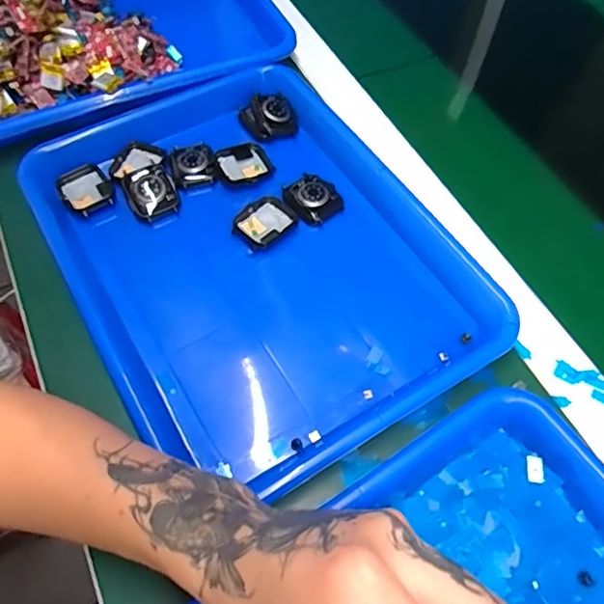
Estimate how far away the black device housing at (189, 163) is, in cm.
45.9
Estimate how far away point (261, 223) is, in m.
0.42
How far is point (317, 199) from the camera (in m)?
0.43
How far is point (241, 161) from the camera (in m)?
0.45
